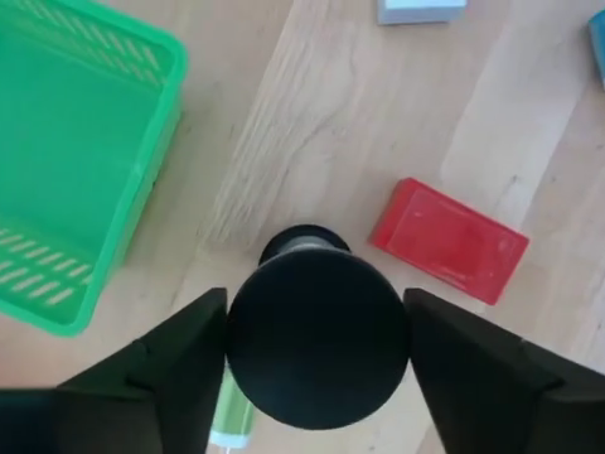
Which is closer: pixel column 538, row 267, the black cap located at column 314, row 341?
The nearer one is the black cap located at column 314, row 341.

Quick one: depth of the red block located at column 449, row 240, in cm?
About 18.3 cm from the camera.

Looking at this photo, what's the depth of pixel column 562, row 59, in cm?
19.3 cm, roughly.

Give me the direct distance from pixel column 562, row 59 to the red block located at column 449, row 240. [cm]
About 9.9 cm, straight-line.

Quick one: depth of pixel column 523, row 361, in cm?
It's about 6.9 cm away.

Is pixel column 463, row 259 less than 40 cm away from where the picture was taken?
Yes

